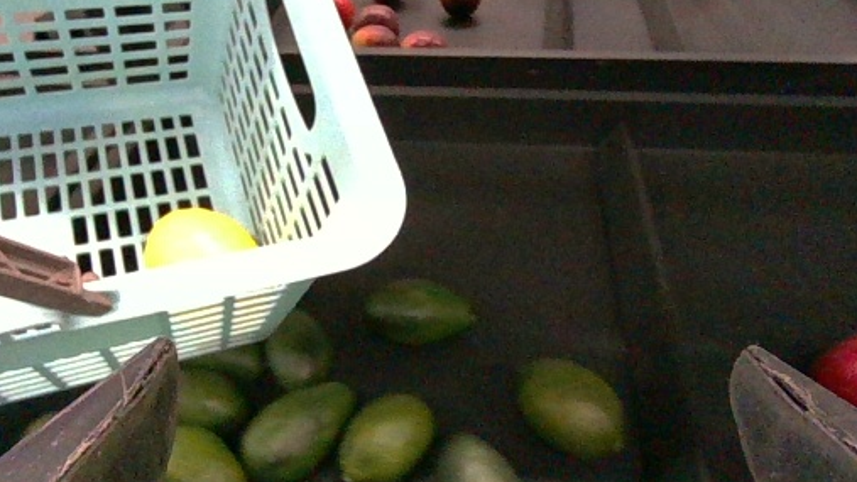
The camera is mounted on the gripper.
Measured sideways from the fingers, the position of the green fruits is 15 millimetres left.
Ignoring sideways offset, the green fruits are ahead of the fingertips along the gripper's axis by 249 millimetres.
